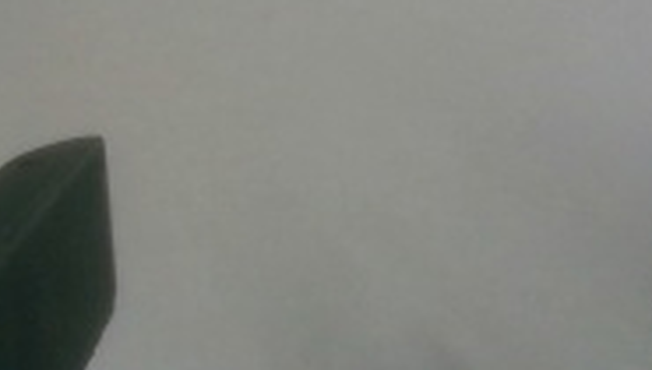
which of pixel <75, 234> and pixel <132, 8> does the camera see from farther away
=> pixel <132, 8>
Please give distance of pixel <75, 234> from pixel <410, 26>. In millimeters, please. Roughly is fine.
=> 143 millimetres
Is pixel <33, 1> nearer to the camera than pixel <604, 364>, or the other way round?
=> pixel <604, 364>
